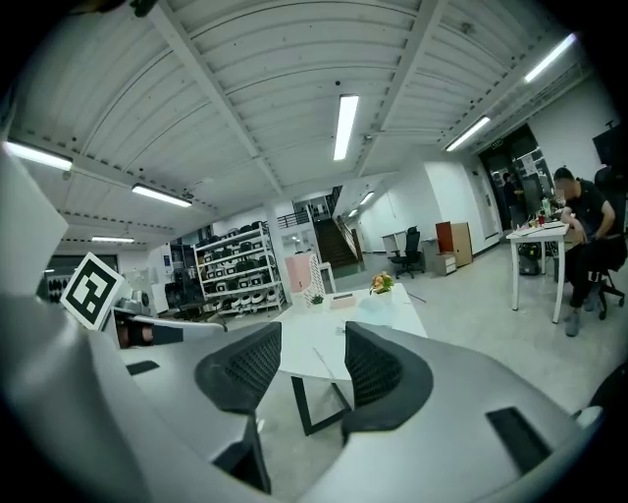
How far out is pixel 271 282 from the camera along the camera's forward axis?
323.0 centimetres

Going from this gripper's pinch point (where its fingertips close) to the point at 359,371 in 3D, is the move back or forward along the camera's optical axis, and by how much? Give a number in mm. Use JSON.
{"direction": "back", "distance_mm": 28}

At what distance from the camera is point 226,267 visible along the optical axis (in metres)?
3.297

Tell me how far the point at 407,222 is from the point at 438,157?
182.3 cm

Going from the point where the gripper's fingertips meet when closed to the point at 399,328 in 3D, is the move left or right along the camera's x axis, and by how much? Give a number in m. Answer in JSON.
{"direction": "right", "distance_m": 0.292}

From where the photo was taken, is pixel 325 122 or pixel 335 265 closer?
pixel 325 122

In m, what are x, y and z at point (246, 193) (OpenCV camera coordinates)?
(-1.589, -1.362, 3.304)

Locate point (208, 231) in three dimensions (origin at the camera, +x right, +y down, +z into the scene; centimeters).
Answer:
(-317.7, -54.4, 398.8)

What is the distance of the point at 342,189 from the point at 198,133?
11.644ft

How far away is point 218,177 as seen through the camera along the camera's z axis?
2.284m

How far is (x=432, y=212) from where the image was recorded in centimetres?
272.4

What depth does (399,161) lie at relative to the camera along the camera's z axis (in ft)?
10.609

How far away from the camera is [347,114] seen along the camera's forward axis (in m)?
1.307

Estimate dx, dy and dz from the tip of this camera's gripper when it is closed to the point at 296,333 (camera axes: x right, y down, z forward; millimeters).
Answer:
(-57, 299, 461)

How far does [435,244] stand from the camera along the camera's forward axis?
8.483 feet

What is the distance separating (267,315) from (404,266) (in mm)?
3308

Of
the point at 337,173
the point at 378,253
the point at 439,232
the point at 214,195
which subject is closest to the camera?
the point at 439,232

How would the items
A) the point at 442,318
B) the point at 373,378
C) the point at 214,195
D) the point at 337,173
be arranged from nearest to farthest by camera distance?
the point at 373,378 → the point at 442,318 → the point at 214,195 → the point at 337,173

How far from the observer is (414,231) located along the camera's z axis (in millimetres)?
2987

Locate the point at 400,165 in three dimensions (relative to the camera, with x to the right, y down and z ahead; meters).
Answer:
(2.328, -2.197, 3.253)

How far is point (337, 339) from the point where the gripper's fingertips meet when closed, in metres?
0.447

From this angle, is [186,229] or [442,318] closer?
[442,318]

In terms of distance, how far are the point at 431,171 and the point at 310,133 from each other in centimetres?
271.9

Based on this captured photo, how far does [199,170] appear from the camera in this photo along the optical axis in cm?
193.8

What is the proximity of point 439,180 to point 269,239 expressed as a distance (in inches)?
164.70

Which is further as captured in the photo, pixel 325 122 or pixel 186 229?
pixel 186 229

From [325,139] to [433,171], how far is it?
250.5 centimetres
